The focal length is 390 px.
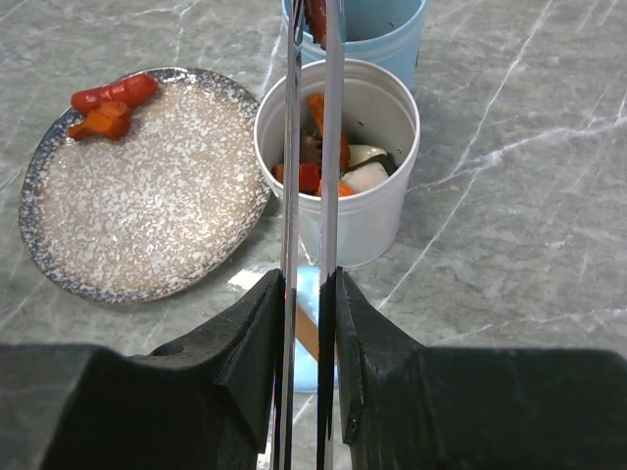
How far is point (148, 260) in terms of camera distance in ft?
1.238

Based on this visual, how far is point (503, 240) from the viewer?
1.178 feet

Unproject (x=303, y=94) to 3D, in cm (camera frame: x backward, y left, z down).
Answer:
(-27.9, 1.3, -10.1)

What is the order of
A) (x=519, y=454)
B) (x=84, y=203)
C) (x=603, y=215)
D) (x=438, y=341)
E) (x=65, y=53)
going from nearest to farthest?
1. (x=519, y=454)
2. (x=438, y=341)
3. (x=603, y=215)
4. (x=84, y=203)
5. (x=65, y=53)

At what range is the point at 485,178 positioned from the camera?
0.381 metres

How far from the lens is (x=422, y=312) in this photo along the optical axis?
344 millimetres

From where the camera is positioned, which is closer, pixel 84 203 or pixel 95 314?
pixel 95 314

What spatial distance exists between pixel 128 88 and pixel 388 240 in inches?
12.80

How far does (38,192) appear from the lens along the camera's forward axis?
0.408 meters

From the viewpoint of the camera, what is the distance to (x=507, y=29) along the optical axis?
44.0 centimetres

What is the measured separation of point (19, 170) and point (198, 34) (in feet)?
0.877

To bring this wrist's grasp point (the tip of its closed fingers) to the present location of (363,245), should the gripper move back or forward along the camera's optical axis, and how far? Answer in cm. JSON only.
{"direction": "forward", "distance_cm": 16.7}

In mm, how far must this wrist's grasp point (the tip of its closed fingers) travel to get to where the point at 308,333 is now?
176

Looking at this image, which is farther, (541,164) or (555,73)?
(555,73)

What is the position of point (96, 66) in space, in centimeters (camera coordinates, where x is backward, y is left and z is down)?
(-48.2, 28.4, -21.1)

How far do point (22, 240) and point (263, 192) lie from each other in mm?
270

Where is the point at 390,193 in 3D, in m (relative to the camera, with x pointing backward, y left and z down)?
(-0.237, -0.043, -0.024)

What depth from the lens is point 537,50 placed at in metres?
0.427

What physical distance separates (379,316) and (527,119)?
0.388 metres

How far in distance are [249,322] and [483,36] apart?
1.550 feet

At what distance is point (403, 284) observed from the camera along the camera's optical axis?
0.354 meters

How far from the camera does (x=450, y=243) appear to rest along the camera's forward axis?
0.363 metres

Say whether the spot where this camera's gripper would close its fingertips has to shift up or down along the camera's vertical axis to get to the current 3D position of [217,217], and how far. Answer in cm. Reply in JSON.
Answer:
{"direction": "up", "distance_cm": 3.4}

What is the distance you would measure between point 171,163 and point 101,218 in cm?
9.2

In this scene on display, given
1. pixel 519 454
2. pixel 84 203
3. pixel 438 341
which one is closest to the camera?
pixel 519 454

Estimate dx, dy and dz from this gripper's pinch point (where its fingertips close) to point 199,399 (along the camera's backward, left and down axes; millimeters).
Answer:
(97, 11, 4)

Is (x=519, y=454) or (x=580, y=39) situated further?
(x=580, y=39)
